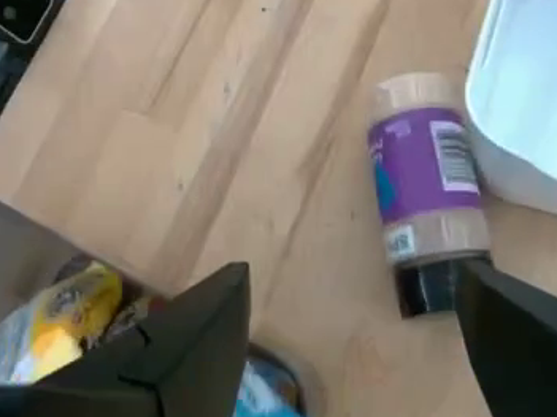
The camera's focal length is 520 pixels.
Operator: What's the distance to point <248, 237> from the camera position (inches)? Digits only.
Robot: 11.2
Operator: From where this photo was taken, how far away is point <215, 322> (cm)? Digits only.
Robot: 7.9
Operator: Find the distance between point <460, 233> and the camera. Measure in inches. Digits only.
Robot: 8.3
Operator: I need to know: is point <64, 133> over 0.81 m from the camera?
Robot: No
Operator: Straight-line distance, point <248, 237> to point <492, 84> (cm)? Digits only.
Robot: 15.7
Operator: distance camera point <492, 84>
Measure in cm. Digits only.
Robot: 26.9
